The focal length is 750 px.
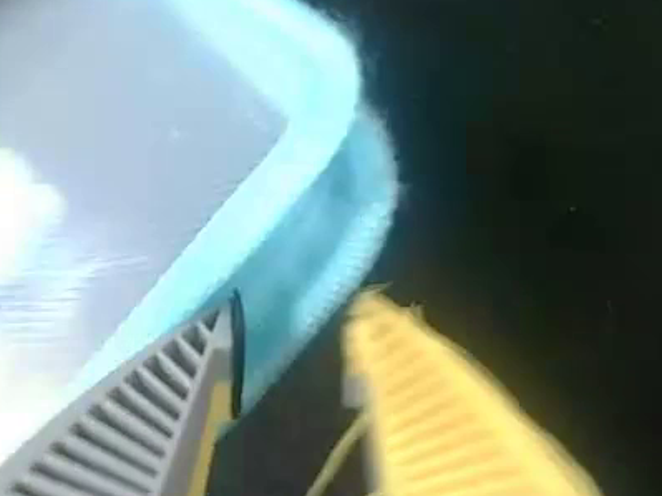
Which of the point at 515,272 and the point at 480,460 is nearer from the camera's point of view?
the point at 480,460

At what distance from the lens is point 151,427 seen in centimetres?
10.2

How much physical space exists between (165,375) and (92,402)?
12mm

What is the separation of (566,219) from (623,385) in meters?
0.043

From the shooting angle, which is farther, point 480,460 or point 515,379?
point 515,379

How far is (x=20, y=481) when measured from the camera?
0.089 metres

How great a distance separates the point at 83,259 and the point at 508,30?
0.441 feet

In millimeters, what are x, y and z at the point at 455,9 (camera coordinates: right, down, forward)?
(35, -68, 213)

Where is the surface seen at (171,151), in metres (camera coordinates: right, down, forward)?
(-0.045, -0.027, 0.210)

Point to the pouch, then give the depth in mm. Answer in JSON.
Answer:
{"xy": [52, 161], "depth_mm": 219}

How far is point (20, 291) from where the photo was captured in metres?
0.210

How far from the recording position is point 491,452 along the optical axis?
0.318 ft

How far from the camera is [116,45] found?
220 mm

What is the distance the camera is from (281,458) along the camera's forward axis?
0.645ft

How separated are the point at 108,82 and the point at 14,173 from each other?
3.9 centimetres

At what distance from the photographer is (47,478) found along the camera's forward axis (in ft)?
0.298

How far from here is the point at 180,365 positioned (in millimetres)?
114

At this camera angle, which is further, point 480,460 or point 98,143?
point 98,143
